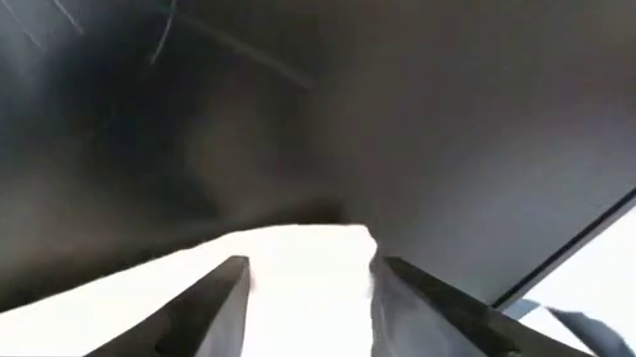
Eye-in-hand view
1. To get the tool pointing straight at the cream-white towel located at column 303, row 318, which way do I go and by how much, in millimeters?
Left 4 millimetres, down 10 millimetres
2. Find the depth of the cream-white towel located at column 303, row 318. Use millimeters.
109 millimetres
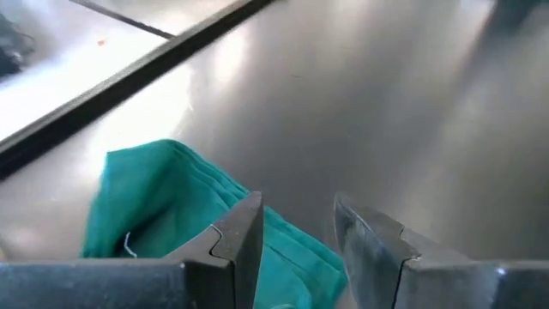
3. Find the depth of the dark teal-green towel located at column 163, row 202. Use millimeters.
228 millimetres
